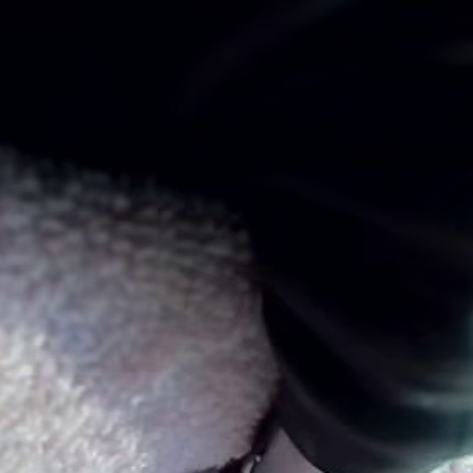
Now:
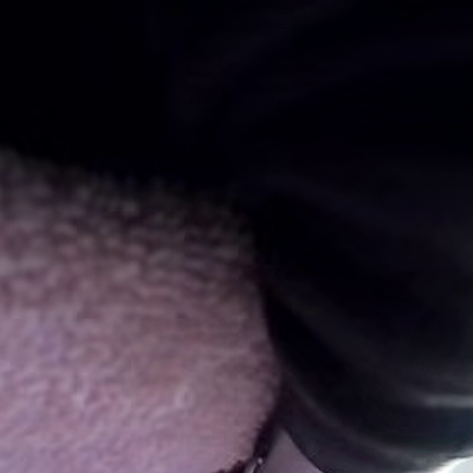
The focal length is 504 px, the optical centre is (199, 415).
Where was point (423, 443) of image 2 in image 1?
on the gripper
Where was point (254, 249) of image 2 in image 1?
on the gripper
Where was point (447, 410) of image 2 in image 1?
on the gripper
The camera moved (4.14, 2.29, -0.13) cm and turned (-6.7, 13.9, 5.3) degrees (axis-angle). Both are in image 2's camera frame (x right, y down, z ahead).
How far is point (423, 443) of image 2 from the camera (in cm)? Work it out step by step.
In image 1: it moves with the camera, so can't triangulate
Depth ≈ 7.7 cm
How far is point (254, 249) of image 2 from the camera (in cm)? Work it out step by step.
In image 1: it moves with the camera, so can't triangulate
Depth ≈ 7.8 cm
